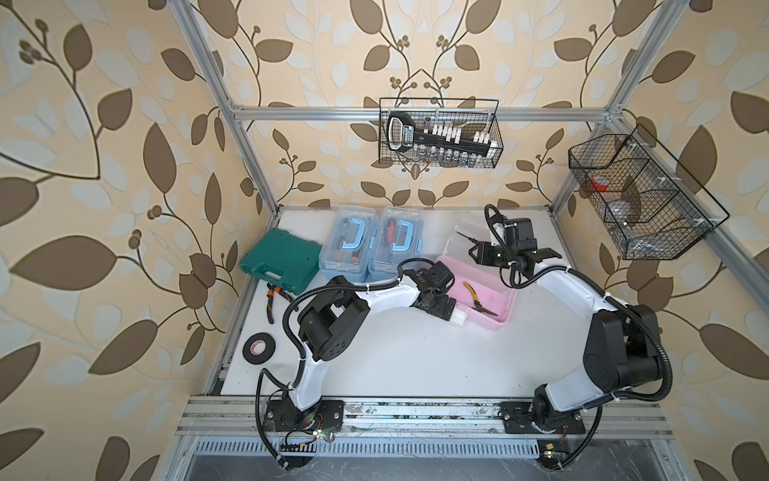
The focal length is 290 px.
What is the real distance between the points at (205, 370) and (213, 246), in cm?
35.7
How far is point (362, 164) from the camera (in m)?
1.099
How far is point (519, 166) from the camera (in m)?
1.102
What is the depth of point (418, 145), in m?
0.900
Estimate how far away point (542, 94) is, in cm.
89.7
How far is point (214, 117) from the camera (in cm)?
89.1
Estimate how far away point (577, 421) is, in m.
0.742
